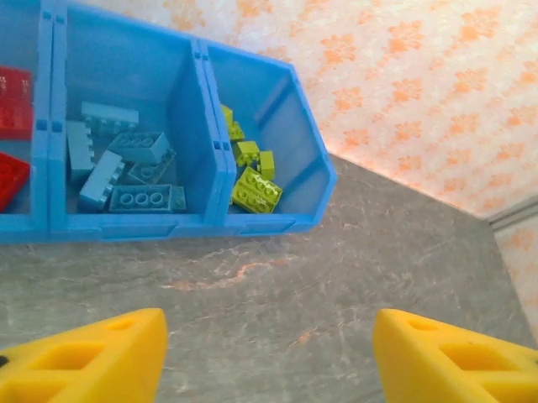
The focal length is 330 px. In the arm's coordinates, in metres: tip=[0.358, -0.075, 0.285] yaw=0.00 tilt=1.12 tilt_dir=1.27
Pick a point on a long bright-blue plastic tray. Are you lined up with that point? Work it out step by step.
Long bright-blue plastic tray: at (168, 228)
Spot straight below the gripper: (114, 388)
Gap right in the image ≈ 0.012 m
Gap up in the image ≈ 0.142 m
Image right, in the arm's axes = (cos(yaw), sin(yaw)) = (cos(0.00), sin(0.00)) = (1.000, 0.000)
Image up, in the arm's axes = (-sin(yaw), cos(yaw)) = (0.000, 1.000)
Move = gap right × image right + gap up × image up = 0.012 × (1.000, 0.000) + 0.142 × (0.000, 1.000) = (0.012, 0.142) m
New position = tip + move = (0.358, -0.075) + (0.012, 0.142) = (0.370, 0.067) m
Distance to move = √(0.012² + 0.142²) = 0.143 m
Lined up (within 0.02 m)? 0.143 ≥ 0.02, so no
